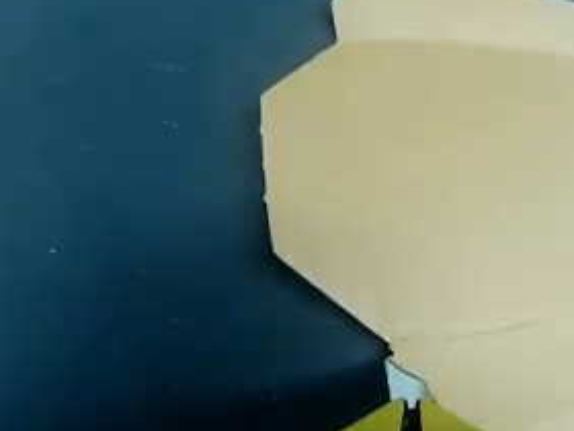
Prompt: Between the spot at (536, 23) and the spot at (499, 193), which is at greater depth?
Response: The spot at (536, 23)

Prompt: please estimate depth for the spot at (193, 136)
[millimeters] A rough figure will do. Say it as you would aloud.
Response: One hundred seventy-five millimetres

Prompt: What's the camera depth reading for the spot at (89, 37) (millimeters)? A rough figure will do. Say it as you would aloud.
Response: One hundred ninety-five millimetres

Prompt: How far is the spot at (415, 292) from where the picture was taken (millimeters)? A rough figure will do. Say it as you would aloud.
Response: One hundred fifty-three millimetres

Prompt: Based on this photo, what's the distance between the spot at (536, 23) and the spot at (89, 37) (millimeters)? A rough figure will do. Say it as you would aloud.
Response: Two hundred forty-two millimetres

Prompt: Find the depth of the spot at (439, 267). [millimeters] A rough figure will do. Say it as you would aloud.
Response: One hundred fifty-seven millimetres

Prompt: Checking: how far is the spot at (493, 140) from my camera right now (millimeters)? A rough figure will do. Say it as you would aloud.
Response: One hundred seventy-five millimetres

